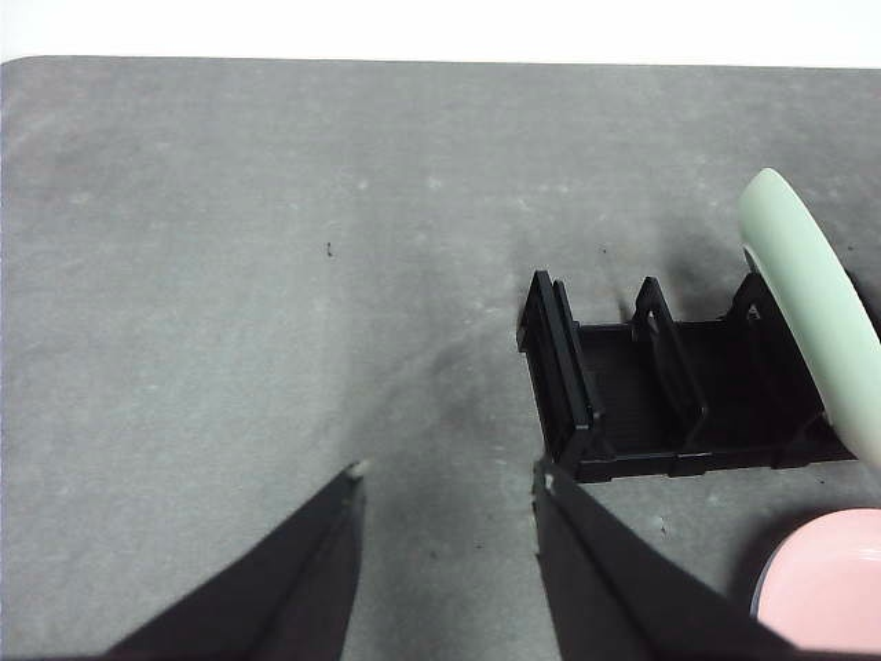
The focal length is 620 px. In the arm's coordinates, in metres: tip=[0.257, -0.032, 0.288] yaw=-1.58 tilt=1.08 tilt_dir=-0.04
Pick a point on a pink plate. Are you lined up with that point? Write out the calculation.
Pink plate: pixel (818, 595)
Spot straight below the gripper: below the picture
Offset right in the picture ≈ 0.228 m
Offset up in the picture ≈ 0.068 m
Picture right, in the arm's axes = (cos(yaw), sin(yaw)) = (cos(-1.58), sin(-1.58)) = (-0.009, -1.000)
Picture up, in the arm's axes = (-sin(yaw), cos(yaw)) = (1.000, -0.009)
Move = offset right * picture right + offset up * picture up = 0.228 * (-0.009, -1.000) + 0.068 * (1.000, -0.009) = (0.066, -0.229) m
Target = tip + move = (0.257, -0.032) + (0.066, -0.229) = (0.323, -0.261) m
Length of the move = sqrt(0.066^2 + (-0.229)^2) = 0.238 m
Lined up (within 0.02 m)? 0.238 >= 0.02, so no
